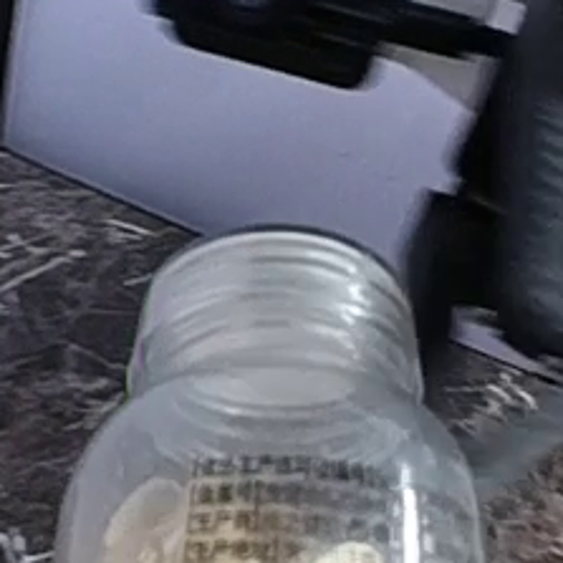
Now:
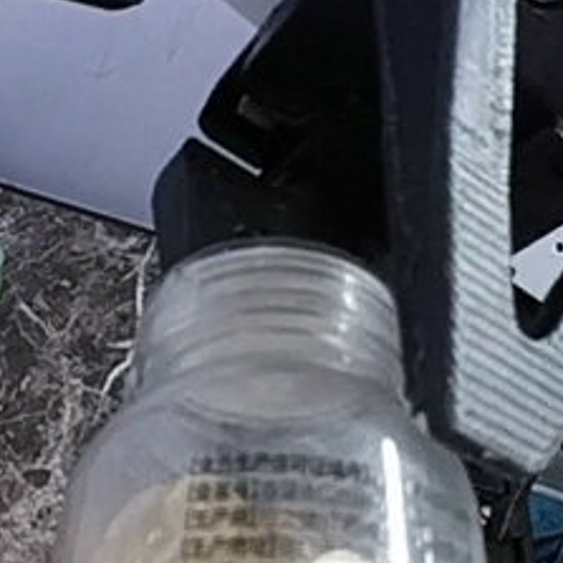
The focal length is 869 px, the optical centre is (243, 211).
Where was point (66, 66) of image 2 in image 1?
[313, 143]
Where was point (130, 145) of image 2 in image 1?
[368, 225]
